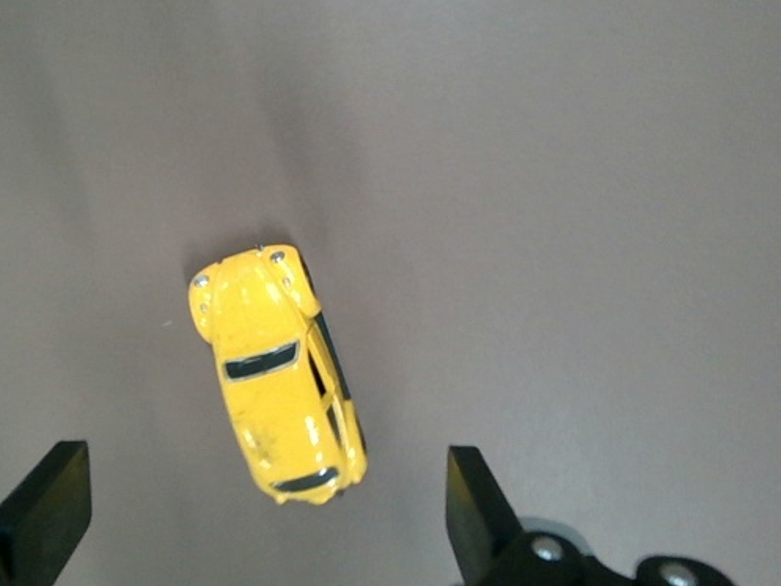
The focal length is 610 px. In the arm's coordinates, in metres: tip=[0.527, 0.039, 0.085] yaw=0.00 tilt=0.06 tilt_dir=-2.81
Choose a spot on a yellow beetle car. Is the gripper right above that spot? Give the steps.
Yellow beetle car: at (275, 369)
Where the gripper would land: (290, 385)
Offset right in the image: about -0.005 m
Offset up in the image: about 0.006 m
Image right, in the arm's axes = (cos(yaw), sin(yaw)) = (cos(0.00), sin(0.00)) = (1.000, 0.000)
Image up, in the arm's axes = (-sin(yaw), cos(yaw)) = (0.000, 1.000)
Move = offset right * image right + offset up * image up = -0.005 * (1.000, 0.000) + 0.006 * (0.000, 1.000) = (-0.005, 0.006) m
Target = tip + move = (0.527, 0.039) + (-0.005, 0.006) = (0.522, 0.045) m
Distance to move = sqrt((-0.005)^2 + 0.006^2) = 0.008 m
Lined up (within 0.02 m)? 0.008 < 0.02, so yes
